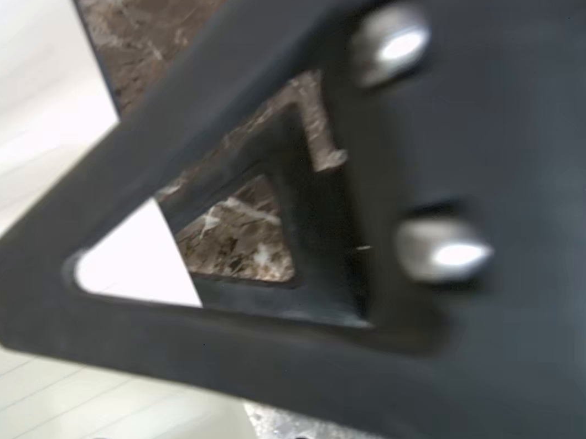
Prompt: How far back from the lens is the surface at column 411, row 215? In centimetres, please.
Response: 4.9 cm

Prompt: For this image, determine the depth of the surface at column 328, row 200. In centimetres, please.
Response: 11.8 cm

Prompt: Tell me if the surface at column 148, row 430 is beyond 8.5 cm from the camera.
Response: yes

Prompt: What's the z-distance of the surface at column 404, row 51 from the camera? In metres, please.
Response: 0.046 m

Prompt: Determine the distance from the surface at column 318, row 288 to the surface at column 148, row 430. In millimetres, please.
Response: 79 mm

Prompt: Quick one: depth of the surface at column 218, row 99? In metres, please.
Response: 0.048 m

